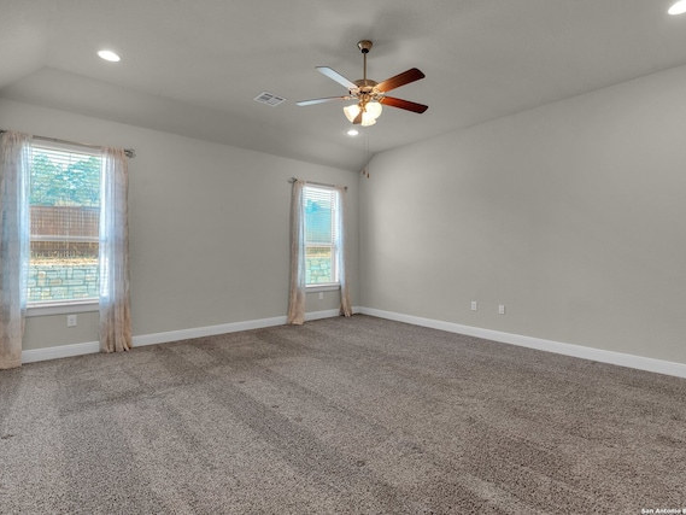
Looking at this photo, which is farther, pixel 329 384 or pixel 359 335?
pixel 359 335

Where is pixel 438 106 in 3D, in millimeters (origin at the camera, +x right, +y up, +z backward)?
(1154, 1816, -4310)

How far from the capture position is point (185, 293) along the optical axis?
4892 millimetres

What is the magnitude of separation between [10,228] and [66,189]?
26.3 inches

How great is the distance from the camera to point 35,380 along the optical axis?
3346 mm

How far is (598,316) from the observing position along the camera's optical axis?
377 centimetres

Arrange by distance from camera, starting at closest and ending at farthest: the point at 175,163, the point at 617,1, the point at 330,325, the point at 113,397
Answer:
1. the point at 617,1
2. the point at 113,397
3. the point at 175,163
4. the point at 330,325

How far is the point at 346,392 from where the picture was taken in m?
2.98

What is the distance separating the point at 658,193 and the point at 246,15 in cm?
400

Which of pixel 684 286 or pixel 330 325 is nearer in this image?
pixel 684 286

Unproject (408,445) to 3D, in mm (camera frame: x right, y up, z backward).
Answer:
(390, -1116, -2131)

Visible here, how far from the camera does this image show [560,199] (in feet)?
13.3

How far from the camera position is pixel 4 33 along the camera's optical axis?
277cm

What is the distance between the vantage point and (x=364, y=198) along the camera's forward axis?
668 cm

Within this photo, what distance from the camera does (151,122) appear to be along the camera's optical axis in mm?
4504

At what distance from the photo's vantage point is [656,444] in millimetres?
2084

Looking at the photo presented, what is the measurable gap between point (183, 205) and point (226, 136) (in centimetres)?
111

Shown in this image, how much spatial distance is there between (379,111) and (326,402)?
8.11 feet

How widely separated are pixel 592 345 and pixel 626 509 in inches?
106

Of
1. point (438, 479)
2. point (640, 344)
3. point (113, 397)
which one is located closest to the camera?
point (438, 479)

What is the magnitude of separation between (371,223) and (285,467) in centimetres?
498

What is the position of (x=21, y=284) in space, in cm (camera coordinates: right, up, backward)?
(-322, -27, -378)

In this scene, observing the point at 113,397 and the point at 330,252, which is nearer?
the point at 113,397
